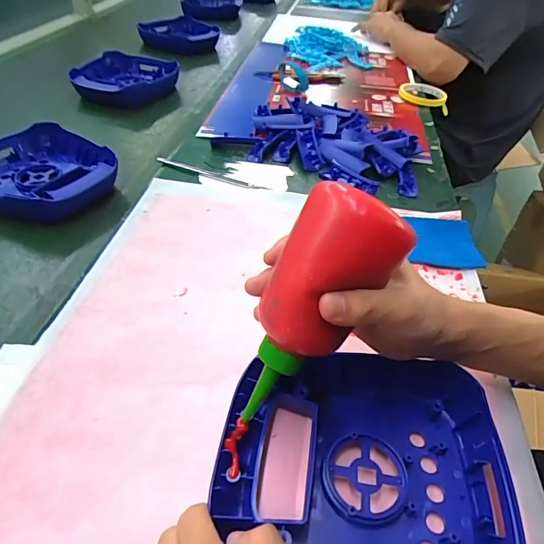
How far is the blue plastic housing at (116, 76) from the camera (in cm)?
78.6
